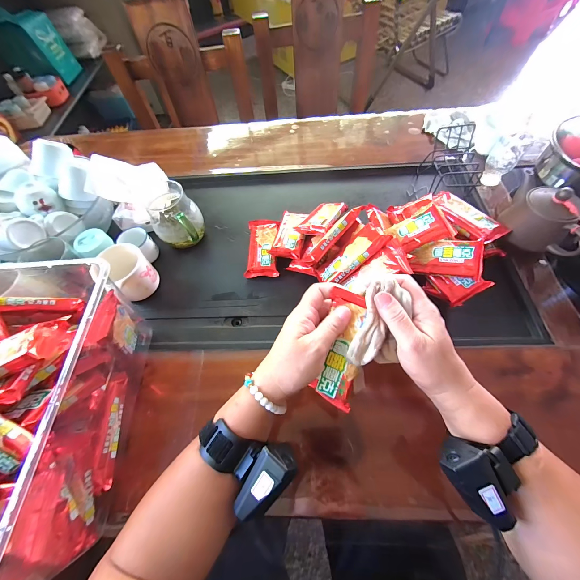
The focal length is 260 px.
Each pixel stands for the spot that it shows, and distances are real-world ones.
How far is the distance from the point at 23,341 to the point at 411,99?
2.699m

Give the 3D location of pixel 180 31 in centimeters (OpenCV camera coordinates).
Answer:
(-31.7, -74.5, 74.3)

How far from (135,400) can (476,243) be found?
50.4 cm

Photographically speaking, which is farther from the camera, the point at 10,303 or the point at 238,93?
the point at 238,93

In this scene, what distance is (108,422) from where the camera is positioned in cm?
30.6

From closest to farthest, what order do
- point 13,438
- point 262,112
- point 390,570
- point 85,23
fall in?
1. point 13,438
2. point 390,570
3. point 262,112
4. point 85,23

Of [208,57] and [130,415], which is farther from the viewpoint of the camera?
[208,57]

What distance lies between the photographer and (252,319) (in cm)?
41.3

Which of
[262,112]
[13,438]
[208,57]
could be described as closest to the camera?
[13,438]

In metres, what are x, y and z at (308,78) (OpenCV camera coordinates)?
(0.068, -0.790, 0.962)

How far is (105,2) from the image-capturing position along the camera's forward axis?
1356 millimetres

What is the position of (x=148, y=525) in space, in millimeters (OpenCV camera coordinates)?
(-124, 207, 226)

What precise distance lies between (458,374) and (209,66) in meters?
1.065

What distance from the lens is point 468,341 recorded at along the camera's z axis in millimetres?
371

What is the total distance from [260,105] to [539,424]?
48.56 inches

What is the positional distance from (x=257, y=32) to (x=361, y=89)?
449mm

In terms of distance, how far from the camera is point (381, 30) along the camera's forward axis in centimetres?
183.7

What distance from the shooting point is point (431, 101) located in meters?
1.992

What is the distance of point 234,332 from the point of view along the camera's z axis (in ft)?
1.316

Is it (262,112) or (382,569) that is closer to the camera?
(382,569)

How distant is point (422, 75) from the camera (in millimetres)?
2041

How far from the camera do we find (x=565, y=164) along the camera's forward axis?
1.368 ft

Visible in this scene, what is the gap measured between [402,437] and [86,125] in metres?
2.202
